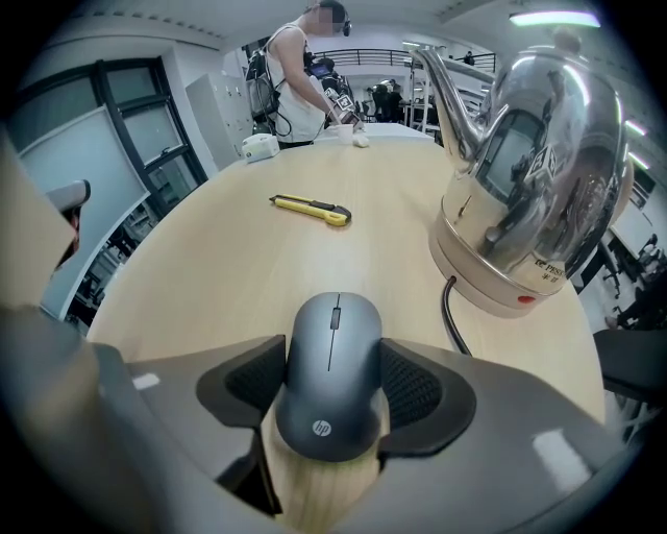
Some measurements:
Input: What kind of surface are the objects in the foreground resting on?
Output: They are resting on a light wood-coloured tabletop.
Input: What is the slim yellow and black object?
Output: It is a utility knife.
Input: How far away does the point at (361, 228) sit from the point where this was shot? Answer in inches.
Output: 7.8
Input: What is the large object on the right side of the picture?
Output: It is a shiny metal electric kettle.
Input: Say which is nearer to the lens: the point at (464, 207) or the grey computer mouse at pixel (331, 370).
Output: grey computer mouse at pixel (331, 370)
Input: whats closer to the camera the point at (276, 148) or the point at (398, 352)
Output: point at (398, 352)
